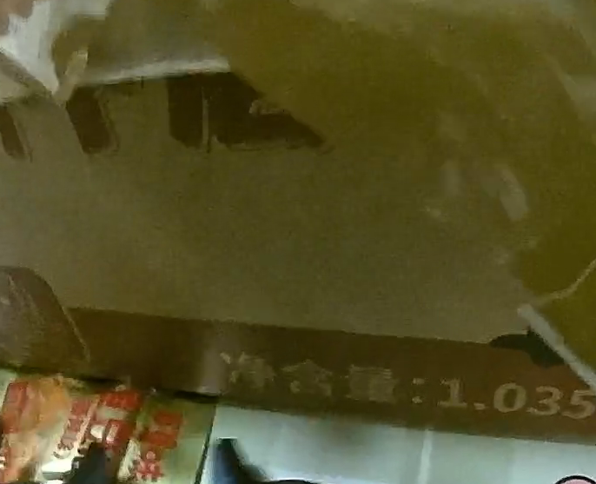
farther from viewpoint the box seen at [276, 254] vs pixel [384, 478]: Pixel [384, 478].
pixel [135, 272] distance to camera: 5.9 inches.
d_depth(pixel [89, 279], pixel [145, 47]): 2.0 inches.
